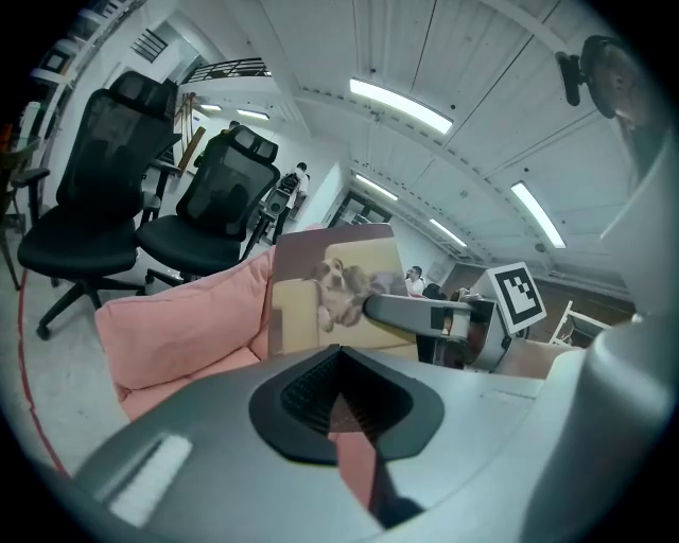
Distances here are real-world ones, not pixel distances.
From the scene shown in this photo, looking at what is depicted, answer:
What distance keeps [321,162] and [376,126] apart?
4.929 feet

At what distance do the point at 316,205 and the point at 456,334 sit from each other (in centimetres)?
405.5

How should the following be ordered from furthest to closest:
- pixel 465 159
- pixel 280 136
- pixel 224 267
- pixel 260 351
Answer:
pixel 280 136 → pixel 465 159 → pixel 224 267 → pixel 260 351

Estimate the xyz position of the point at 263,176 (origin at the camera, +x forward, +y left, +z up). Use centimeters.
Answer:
(95.3, 50.8, 64.1)

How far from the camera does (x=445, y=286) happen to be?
16.934ft

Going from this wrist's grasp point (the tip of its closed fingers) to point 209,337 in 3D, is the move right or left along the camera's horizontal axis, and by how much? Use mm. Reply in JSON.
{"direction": "left", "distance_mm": 291}

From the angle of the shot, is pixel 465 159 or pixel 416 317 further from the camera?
pixel 465 159

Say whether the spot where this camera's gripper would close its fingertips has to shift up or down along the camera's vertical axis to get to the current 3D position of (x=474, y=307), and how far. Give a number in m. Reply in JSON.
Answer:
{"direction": "up", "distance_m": 0.020}

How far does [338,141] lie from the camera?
127.83 inches

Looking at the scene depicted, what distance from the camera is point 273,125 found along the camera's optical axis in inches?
129.21

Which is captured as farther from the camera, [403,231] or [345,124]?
[403,231]

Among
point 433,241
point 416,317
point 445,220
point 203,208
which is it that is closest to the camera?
point 416,317

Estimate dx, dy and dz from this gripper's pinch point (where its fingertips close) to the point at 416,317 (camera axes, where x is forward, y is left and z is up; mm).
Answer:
(17, -60, 12)

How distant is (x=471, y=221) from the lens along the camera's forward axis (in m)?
3.152

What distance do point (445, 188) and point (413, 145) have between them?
46.31 inches

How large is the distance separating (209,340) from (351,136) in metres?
4.055

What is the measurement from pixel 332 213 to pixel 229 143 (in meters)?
4.423

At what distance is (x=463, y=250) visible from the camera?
456.9cm

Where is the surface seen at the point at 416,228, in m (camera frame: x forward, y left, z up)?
(5.003, -2.639, 1.398)

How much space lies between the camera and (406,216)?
4.941 m

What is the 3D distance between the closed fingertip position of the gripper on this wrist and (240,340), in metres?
0.412

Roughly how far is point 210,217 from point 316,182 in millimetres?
3042

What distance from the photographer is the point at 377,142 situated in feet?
8.827

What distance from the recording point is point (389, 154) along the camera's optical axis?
2.852m

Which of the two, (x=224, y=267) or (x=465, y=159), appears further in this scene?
(x=465, y=159)

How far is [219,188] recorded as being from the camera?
82.2cm

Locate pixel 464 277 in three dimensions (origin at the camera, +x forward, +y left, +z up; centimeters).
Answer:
(461.6, -426.4, -24.9)
